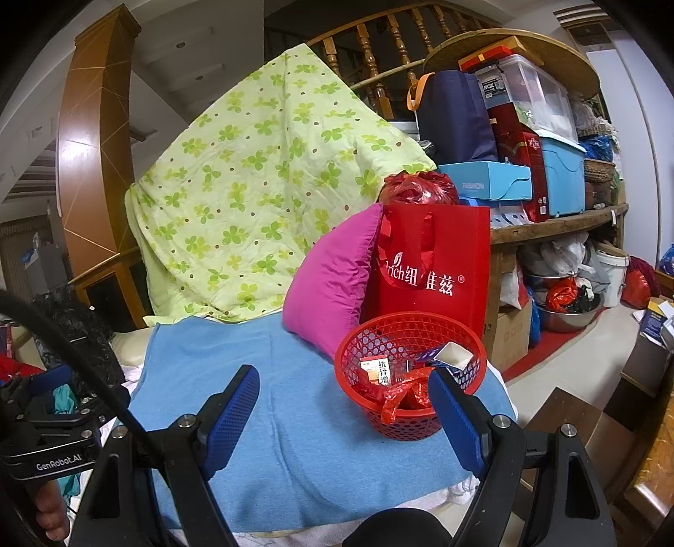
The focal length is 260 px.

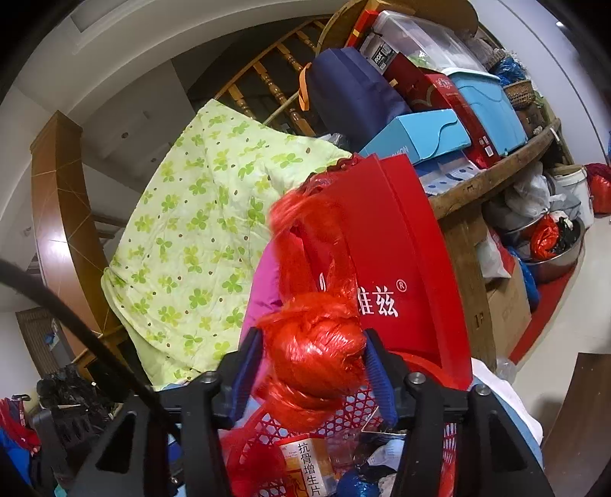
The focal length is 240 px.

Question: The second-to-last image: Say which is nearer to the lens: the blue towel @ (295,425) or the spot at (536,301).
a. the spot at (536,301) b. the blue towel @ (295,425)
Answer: b

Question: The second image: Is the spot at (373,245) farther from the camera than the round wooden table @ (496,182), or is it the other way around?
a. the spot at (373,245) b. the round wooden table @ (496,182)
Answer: b

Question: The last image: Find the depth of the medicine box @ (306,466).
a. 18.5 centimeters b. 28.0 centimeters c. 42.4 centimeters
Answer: a

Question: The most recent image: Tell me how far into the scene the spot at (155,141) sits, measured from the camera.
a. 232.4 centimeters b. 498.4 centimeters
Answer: a

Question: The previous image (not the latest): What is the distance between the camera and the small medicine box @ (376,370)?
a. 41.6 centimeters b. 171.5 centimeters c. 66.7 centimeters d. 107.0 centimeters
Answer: a

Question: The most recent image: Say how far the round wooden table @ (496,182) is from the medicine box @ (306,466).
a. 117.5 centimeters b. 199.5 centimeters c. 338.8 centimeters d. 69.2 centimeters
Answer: d

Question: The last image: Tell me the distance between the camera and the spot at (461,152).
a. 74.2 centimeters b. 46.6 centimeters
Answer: b

